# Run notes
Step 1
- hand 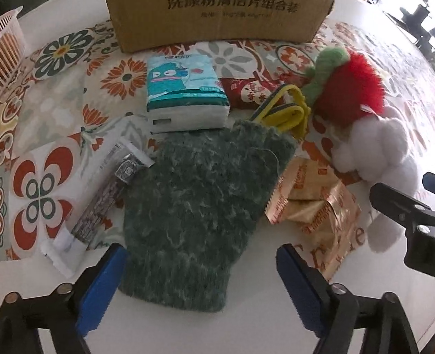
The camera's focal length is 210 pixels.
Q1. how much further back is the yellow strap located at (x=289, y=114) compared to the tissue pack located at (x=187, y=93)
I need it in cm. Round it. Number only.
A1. 3

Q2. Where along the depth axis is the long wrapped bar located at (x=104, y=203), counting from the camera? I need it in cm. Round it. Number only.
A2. 13

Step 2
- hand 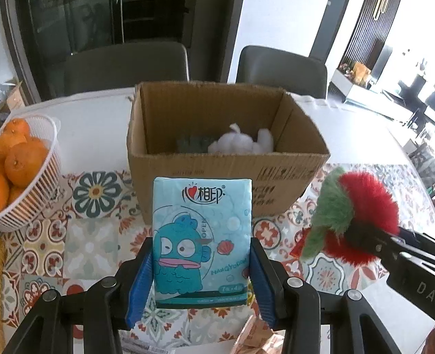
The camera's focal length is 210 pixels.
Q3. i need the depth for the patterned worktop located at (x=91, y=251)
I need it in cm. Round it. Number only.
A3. 26

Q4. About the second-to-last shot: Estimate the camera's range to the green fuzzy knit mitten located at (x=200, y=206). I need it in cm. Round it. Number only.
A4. 12

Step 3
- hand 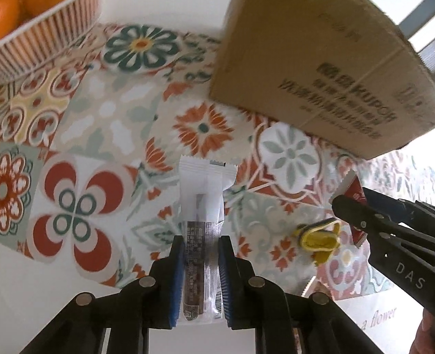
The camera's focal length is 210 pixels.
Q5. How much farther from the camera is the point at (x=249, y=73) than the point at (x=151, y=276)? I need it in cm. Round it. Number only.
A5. 7

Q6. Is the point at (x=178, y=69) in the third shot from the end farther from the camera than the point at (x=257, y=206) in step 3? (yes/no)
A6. no

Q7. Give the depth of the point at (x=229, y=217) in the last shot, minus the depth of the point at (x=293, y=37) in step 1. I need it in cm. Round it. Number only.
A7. -3

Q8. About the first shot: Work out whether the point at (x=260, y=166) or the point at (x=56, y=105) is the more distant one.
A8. point at (x=56, y=105)

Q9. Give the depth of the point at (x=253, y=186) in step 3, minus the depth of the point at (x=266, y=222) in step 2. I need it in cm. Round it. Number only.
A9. -15

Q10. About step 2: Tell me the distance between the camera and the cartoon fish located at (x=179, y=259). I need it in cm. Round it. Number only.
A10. 10

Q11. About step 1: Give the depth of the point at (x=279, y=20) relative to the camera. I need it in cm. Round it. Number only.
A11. 18

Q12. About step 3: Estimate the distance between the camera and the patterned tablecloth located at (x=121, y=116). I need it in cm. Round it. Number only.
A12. 17

